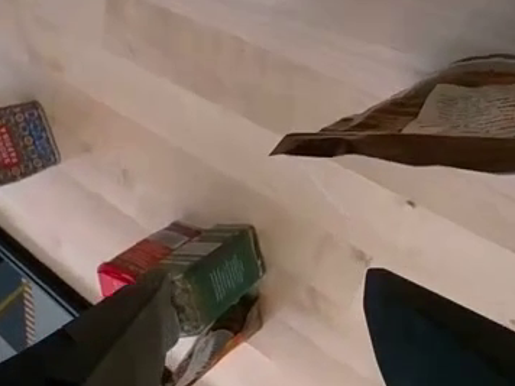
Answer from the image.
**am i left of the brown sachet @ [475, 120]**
yes

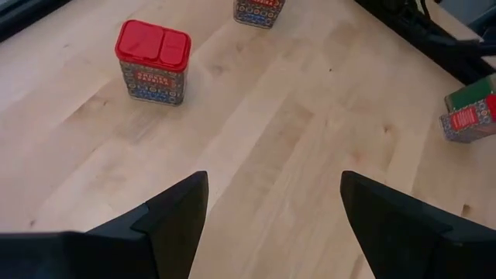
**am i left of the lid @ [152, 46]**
no

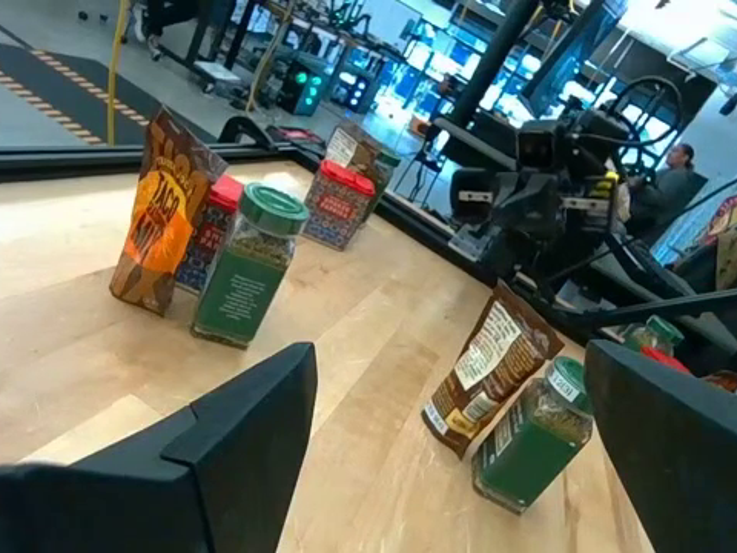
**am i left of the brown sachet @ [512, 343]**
yes

